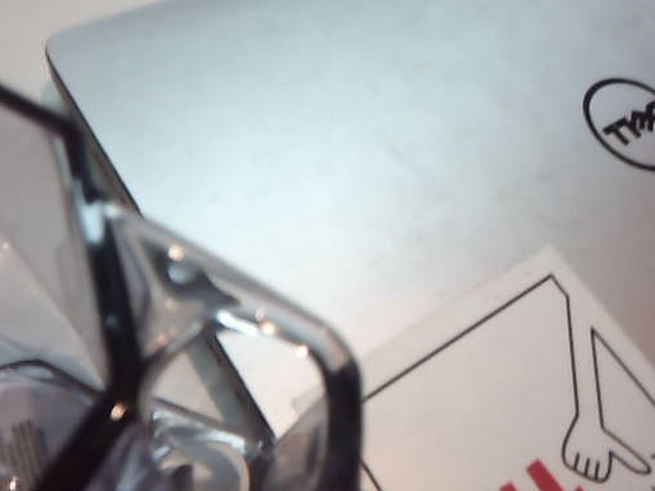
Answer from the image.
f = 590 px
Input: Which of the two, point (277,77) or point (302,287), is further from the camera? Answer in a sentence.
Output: Between point (302,287) and point (277,77), the one that lies farther from the camera is point (277,77).
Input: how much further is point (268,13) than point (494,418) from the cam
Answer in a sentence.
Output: The range offset of point (268,13) beyond point (494,418) is 5.2 cm.
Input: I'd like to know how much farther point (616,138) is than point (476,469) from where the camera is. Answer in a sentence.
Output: The camera's distance to point (616,138) is greater than its distance to point (476,469) by 6.1 cm.
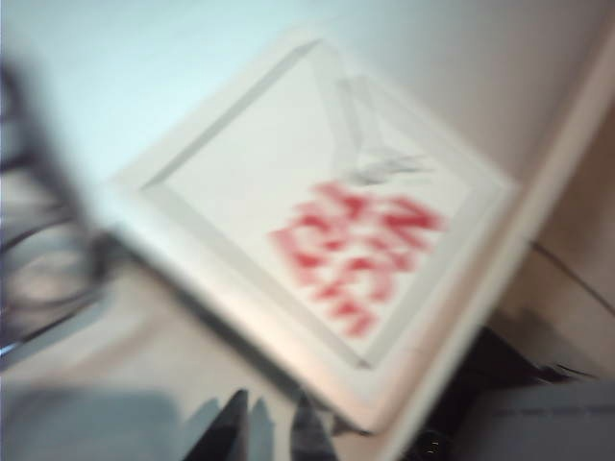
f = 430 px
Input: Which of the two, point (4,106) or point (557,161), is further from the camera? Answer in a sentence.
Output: Between point (557,161) and point (4,106), the one that lies farther from the camera is point (557,161).
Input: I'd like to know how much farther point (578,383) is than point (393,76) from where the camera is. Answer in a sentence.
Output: The camera's distance to point (578,383) is greater than its distance to point (393,76) by 43.4 cm.
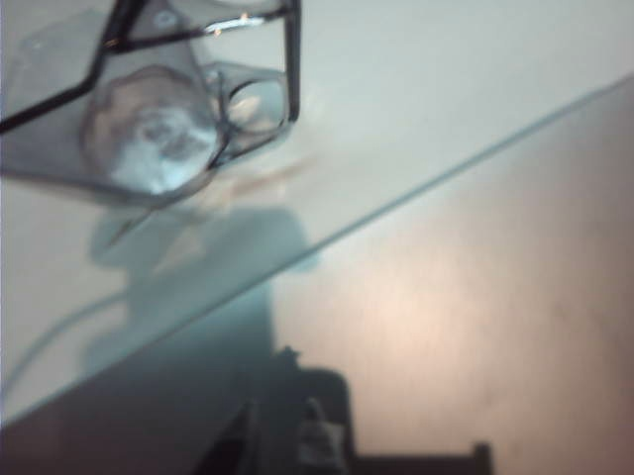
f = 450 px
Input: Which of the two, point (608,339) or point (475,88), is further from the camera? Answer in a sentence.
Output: Between point (475,88) and point (608,339), the one that lies farther from the camera is point (475,88).
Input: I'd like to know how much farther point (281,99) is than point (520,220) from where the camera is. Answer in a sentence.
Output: The camera's distance to point (281,99) is greater than its distance to point (520,220) by 2.9 cm.
